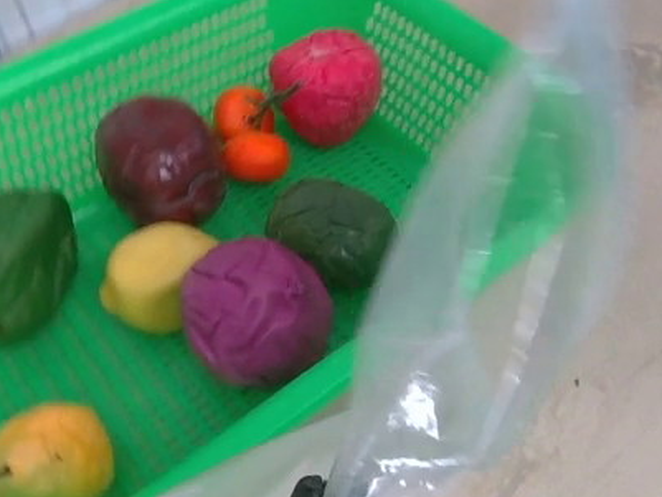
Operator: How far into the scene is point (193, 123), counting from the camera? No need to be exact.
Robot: 367 millimeters
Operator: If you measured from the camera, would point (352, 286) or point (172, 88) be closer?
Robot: point (352, 286)
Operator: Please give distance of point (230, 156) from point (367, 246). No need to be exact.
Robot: 116 millimeters
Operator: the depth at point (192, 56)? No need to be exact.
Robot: 413 millimeters
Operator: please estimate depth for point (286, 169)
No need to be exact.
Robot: 411 millimeters
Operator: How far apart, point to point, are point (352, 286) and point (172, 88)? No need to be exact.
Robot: 179 millimeters
